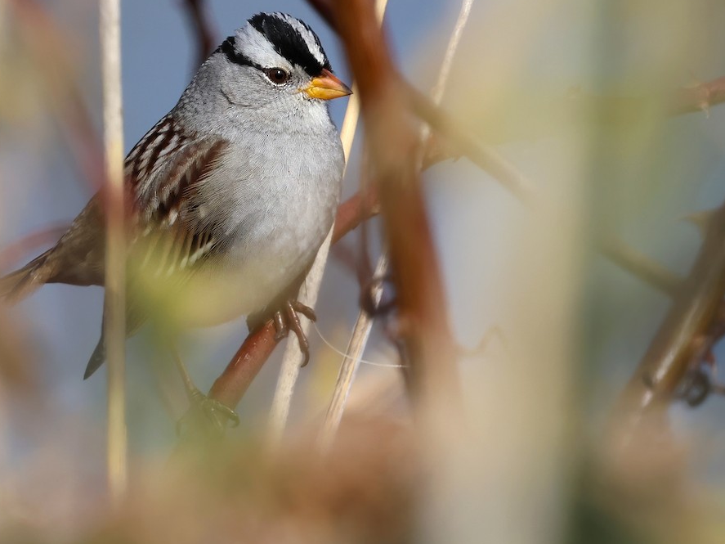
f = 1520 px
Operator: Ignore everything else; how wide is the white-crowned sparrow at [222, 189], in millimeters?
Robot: 55 mm
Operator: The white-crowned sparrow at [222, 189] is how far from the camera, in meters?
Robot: 0.408 m
